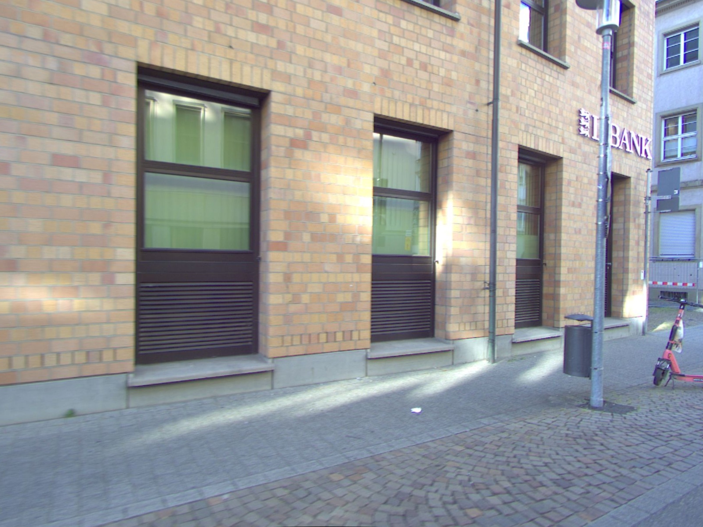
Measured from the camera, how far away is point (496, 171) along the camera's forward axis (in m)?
7.33

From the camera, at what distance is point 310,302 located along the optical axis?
18.2 feet

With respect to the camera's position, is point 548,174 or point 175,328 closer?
point 175,328

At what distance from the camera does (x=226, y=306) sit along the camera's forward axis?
17.4 feet

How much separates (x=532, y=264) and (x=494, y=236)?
191 cm

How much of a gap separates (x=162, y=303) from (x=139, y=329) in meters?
0.37

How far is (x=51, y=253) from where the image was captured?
158 inches

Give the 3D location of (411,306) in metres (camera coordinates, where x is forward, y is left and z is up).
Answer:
(6.98, -0.95, -0.66)

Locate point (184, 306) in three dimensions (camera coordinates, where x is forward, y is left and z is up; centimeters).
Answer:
(500, 197, -48)

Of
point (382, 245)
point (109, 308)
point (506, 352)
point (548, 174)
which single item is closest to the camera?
point (109, 308)

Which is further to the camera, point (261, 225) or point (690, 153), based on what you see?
point (690, 153)

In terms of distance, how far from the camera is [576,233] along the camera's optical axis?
351 inches

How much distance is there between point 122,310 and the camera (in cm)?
434

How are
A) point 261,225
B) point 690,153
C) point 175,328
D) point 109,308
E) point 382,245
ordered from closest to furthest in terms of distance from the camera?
1. point 109,308
2. point 175,328
3. point 261,225
4. point 382,245
5. point 690,153

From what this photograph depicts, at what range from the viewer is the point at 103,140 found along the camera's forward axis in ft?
13.8

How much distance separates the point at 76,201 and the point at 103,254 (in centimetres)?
56

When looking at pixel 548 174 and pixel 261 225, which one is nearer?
pixel 261 225

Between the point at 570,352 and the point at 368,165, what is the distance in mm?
3706

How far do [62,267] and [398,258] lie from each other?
4.46 m

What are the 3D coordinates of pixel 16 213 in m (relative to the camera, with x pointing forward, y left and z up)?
(3.85, 3.10, 0.45)

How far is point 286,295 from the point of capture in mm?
5324

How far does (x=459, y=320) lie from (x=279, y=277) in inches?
124

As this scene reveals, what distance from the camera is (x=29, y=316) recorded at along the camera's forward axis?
393 cm
